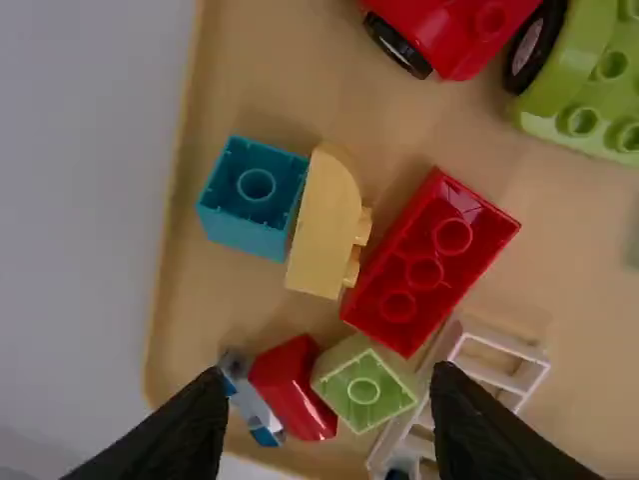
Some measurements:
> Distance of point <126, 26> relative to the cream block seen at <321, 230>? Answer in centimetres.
11.0
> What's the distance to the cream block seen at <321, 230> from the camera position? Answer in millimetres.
130
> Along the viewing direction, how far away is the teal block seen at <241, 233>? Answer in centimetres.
13.9
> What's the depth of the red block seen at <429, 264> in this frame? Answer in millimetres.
142
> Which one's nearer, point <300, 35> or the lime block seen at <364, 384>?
point <300, 35>
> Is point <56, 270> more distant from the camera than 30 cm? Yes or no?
no
